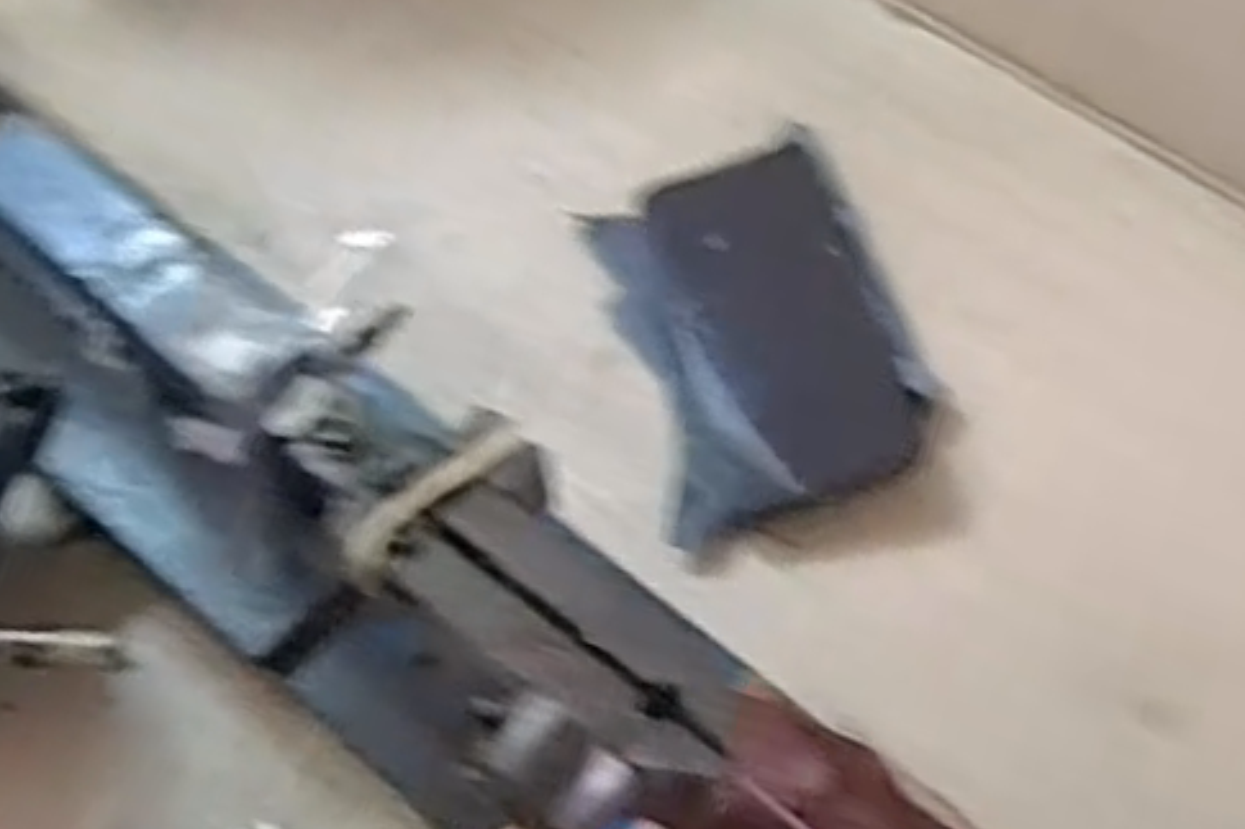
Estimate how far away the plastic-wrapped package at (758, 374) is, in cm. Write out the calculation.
Edge pixels: (679, 175), (821, 511)
Real span ≈ 14.6 cm
Span in the image = √((821 - 679)² + (511 - 175)²) = 365 px
Focal length ≈ 1470 px
Depth = focal length · real span / span in the image = 1470 · 14.6 / 365 = 58.8 cm
